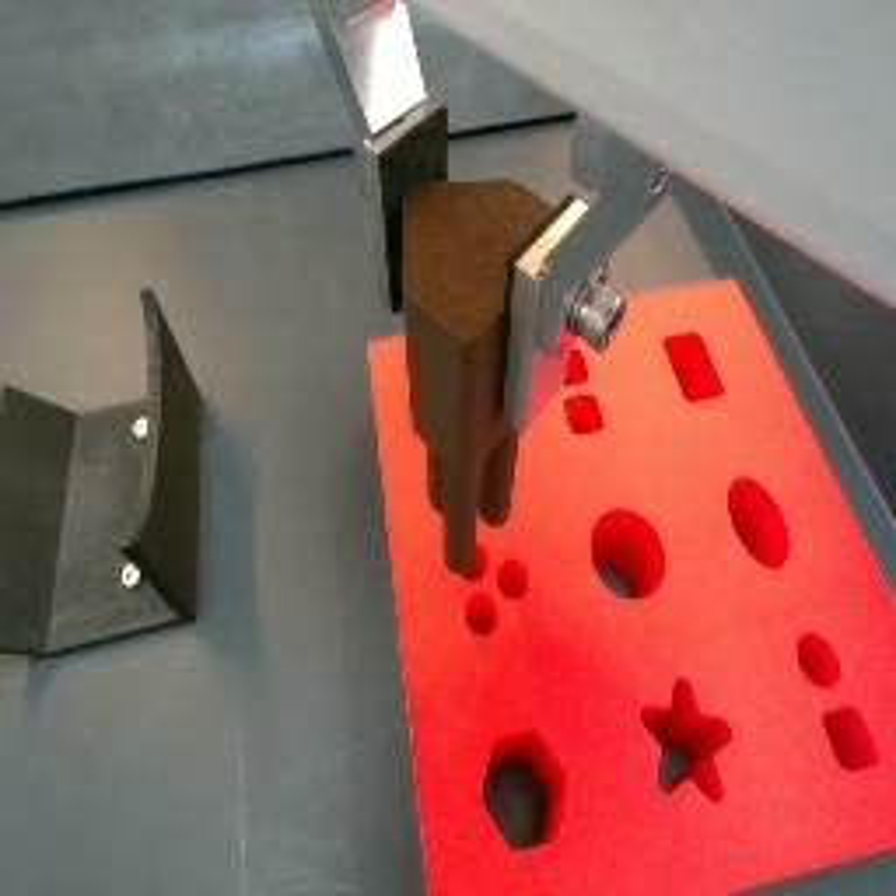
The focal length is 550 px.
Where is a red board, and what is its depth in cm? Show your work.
Position in the image: (750, 638)
Opposite edges: (401, 621), (877, 569)
Apparent size = sqrt((877 - 401)^2 + (621 - 569)^2) = 479 px
Physical size ≈ 22.4 cm
Distance from the camera = focal length * physical size / apparent size = 550 * 22.4 / 479 = 25.7 cm
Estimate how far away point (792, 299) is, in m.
0.375
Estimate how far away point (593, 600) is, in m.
0.249
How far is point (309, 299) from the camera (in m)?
0.391
